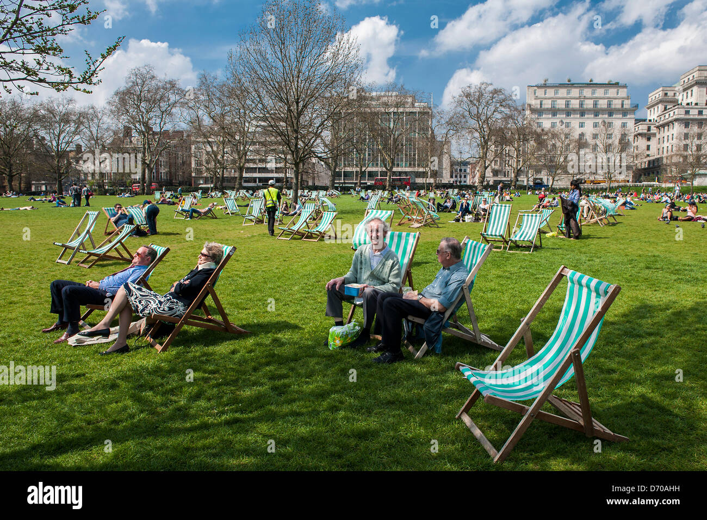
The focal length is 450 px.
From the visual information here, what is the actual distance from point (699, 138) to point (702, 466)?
9815 centimetres

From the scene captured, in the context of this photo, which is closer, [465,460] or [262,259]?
[465,460]

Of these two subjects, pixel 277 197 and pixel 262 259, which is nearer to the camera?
pixel 262 259

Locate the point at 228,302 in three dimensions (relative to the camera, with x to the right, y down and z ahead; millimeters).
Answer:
(-1855, 624, 6660)

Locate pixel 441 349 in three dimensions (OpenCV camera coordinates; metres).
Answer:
(0.93, 0.95, 4.75)

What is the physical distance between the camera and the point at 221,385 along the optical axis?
3.95 meters

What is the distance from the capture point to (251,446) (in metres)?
3.02

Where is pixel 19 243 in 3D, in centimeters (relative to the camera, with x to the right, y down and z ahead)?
(-921, -46, 1241)

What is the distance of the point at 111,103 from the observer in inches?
1994

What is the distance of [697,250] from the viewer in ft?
36.1

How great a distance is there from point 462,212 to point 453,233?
454cm

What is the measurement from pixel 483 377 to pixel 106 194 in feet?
210

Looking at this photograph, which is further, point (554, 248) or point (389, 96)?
point (389, 96)

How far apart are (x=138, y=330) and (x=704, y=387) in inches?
218

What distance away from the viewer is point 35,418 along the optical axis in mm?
3402

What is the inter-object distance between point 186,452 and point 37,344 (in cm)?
308

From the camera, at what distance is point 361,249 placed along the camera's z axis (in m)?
5.29

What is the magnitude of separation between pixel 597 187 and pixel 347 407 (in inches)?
3103

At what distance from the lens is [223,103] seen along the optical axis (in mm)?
42688

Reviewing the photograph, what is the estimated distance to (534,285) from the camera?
24.6 feet

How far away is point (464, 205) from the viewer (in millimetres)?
19266
